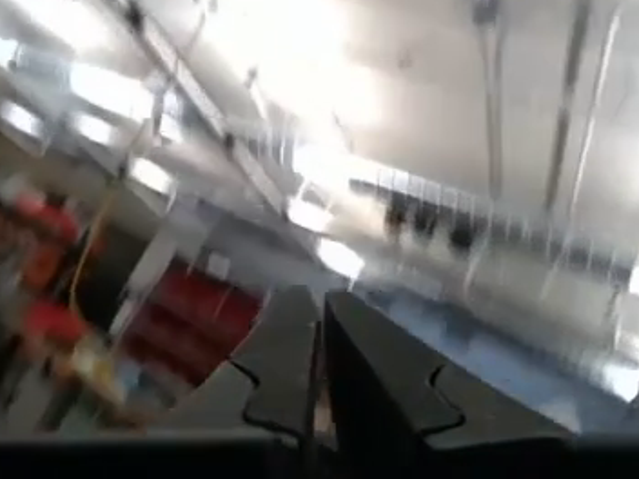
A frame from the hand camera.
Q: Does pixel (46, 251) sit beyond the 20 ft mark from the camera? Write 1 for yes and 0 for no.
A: 0
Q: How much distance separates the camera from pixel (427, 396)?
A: About 0.2 ft
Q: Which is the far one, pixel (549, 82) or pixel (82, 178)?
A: Pixel (82, 178)
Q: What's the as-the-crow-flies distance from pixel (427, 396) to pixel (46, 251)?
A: About 12.5 ft
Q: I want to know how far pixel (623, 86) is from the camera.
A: About 6.4 ft
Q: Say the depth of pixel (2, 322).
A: About 10.6 ft
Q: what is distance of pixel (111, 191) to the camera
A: About 16.4 ft
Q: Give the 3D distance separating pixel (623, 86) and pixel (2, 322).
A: About 10.6 ft
